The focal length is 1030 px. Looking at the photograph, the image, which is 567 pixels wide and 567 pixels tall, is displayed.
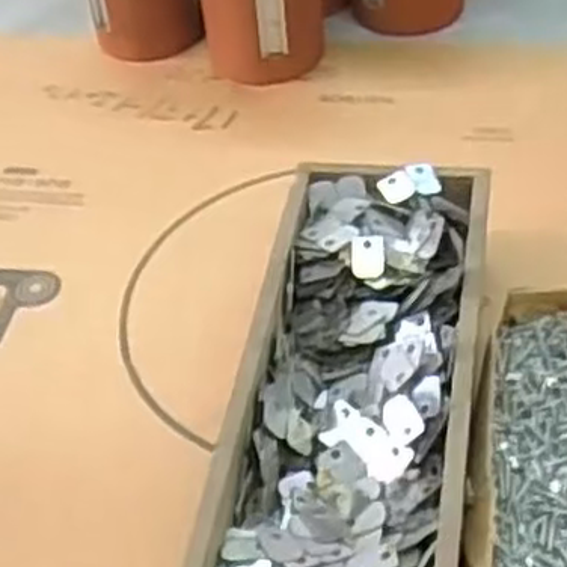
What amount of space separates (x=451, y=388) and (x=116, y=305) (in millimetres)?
215

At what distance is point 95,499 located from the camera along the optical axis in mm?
467

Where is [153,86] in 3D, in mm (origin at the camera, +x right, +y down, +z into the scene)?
(-89, -133, 715)

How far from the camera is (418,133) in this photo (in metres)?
0.649

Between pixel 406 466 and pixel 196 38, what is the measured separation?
0.409 meters

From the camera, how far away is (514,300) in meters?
0.477

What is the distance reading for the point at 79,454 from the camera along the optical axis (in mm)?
489

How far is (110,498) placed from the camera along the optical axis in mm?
467

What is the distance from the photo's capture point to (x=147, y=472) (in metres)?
0.476

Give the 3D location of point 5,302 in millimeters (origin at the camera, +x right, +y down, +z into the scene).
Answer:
(-156, 11, 573)

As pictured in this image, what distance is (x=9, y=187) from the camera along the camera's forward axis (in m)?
0.646

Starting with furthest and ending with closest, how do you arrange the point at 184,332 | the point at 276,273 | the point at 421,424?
the point at 184,332 > the point at 276,273 > the point at 421,424

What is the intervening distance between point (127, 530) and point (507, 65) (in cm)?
41.0

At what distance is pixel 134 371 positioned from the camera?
1.735ft

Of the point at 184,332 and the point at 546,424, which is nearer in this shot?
the point at 546,424

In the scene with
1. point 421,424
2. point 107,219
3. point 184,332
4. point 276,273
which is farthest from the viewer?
point 107,219

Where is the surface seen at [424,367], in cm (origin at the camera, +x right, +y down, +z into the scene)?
(6.0, 3.6, 43.8)

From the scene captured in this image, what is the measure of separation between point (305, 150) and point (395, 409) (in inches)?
10.04

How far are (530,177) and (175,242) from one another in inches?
8.21

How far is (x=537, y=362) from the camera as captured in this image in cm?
46.4

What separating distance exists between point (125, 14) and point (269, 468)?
40.5 centimetres

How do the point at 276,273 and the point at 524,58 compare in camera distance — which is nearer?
the point at 276,273

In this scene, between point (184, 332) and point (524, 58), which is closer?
point (184, 332)
